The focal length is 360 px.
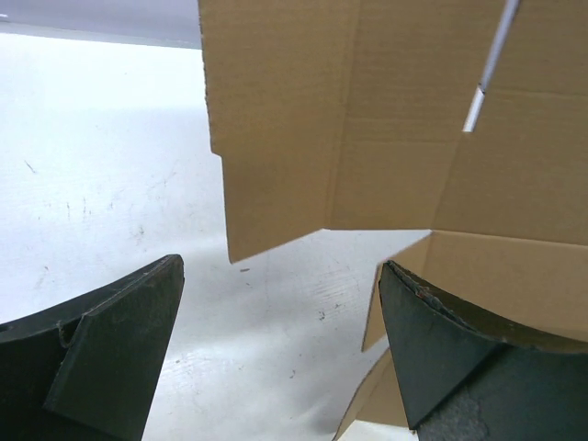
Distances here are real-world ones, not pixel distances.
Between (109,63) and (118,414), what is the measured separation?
1.644 ft

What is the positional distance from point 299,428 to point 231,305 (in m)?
0.150

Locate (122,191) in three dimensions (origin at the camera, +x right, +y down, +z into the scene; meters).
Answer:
(-0.194, -0.038, 0.412)

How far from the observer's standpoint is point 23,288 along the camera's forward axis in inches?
13.24

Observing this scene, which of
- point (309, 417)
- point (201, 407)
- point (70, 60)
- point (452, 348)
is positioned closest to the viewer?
point (452, 348)

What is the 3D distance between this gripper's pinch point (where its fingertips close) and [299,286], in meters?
0.309

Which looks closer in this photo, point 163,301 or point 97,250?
point 163,301

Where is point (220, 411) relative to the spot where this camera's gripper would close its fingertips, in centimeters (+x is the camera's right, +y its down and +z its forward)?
(-6.7, 17.0, 21.0)

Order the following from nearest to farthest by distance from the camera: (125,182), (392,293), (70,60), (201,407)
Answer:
(392,293)
(201,407)
(125,182)
(70,60)

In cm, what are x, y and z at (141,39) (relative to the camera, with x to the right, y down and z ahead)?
(-21.7, -26.5, 51.4)

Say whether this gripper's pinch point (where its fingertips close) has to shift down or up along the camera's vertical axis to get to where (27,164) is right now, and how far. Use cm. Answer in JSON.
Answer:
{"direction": "up", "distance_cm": 8.1}

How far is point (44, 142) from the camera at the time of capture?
399mm

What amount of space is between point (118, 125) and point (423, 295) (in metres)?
0.448

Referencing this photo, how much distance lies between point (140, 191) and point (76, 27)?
0.830ft

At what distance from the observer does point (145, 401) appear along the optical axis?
11.5 cm

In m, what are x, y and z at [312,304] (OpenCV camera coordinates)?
(0.026, 0.099, 0.449)

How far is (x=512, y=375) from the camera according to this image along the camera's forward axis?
5.8 cm

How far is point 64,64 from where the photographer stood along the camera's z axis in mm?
448

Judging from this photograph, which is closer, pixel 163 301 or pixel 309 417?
pixel 163 301

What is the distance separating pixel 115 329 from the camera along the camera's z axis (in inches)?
3.74

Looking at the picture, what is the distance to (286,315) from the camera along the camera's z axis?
1.408 ft

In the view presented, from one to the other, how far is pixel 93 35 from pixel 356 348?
1.773 ft

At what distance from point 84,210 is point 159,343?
32.0cm

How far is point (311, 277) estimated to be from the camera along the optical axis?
18.31 inches

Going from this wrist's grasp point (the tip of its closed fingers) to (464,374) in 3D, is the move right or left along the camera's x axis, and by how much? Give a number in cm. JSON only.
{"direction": "right", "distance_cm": 4.1}

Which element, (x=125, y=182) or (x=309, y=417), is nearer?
(x=309, y=417)

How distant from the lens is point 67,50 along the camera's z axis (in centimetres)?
45.8
